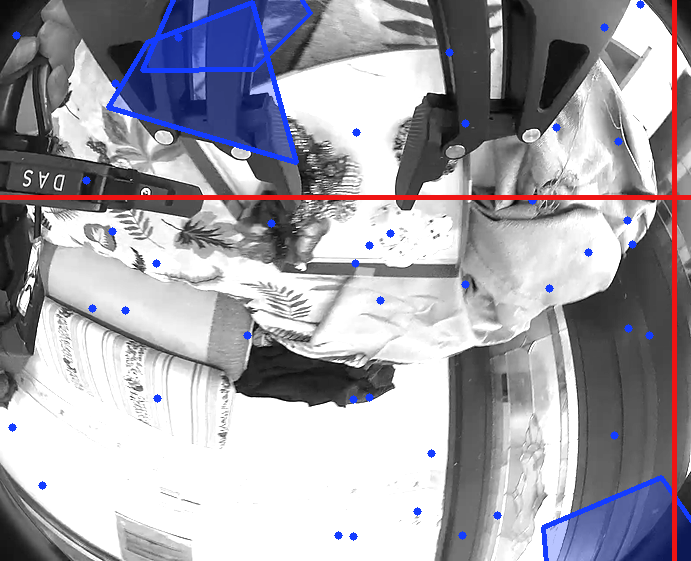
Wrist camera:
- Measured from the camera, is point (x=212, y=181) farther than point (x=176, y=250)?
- no
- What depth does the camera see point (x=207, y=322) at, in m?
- I'd say 0.602 metres.
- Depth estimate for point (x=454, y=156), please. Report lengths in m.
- Somewhere near 0.081 metres.
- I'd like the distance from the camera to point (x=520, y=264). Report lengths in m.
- That's 0.268 metres.
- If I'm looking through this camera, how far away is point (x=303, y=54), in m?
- 0.156 metres from the camera.
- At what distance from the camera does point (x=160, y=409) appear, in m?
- 0.508 metres.
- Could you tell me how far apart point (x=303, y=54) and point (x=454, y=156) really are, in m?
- Roughly 0.168 metres in a straight line.
